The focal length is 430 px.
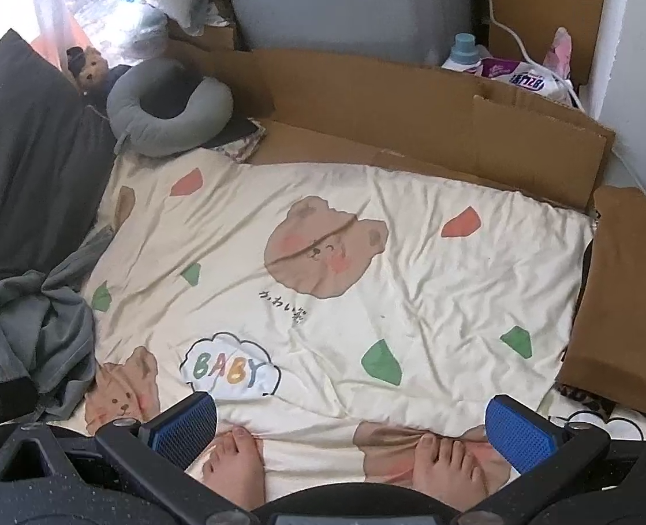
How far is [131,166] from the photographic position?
3.023 ft

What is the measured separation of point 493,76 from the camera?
2.232 feet

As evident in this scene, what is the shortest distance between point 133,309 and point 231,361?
25.1 centimetres

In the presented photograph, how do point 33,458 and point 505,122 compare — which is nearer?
point 33,458

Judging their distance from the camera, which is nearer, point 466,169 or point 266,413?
point 266,413

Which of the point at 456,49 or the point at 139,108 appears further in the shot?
the point at 139,108

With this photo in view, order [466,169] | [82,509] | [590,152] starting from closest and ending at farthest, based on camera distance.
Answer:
[82,509], [590,152], [466,169]

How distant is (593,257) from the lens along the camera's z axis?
0.512m

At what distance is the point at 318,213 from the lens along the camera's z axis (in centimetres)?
81.4

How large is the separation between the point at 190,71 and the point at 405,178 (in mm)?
592

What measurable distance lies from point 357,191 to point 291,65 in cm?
32.0

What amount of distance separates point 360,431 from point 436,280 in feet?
0.902

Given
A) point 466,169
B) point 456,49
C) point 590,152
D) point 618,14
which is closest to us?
point 618,14

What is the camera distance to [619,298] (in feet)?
1.590

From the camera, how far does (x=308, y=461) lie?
568mm

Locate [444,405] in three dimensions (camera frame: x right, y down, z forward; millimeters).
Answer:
(171, 201, 569)

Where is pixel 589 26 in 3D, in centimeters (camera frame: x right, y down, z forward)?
(54.0, -51.8, 68.1)

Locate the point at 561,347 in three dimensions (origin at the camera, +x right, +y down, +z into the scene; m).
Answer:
(0.357, 0.124, 0.568)

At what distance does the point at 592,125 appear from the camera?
0.559 meters

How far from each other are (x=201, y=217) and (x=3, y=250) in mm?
460

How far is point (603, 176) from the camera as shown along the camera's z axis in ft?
2.018

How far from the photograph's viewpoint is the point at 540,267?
25.55 inches

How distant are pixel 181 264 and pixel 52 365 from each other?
1.074 feet
